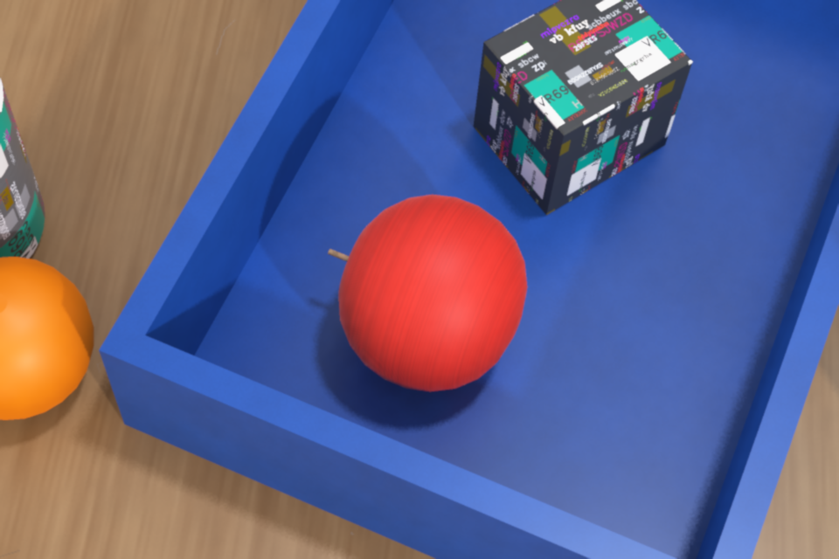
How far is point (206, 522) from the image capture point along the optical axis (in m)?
0.644

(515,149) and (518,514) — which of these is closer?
(518,514)

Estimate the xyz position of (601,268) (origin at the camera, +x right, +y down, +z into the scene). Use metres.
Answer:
(0.084, -0.005, 0.705)

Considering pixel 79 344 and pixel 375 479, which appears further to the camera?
pixel 79 344

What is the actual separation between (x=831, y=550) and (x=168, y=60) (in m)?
0.387

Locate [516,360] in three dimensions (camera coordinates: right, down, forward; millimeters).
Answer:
(43, 36, 681)

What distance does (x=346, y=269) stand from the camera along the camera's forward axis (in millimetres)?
634

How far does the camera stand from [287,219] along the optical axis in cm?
71.1

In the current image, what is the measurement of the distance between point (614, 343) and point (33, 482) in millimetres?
261

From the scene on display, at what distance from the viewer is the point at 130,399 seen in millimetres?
631

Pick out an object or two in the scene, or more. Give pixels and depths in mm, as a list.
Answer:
- box (578, 95): 665 mm

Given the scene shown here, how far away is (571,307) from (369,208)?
105mm

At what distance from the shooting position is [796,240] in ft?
2.348

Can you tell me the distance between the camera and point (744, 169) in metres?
0.733

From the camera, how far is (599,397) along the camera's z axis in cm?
67.4

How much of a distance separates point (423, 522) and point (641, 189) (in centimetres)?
21.0

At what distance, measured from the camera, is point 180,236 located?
622mm

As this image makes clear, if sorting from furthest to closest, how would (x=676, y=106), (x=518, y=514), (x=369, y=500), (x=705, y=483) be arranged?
(x=676, y=106) > (x=705, y=483) > (x=369, y=500) > (x=518, y=514)
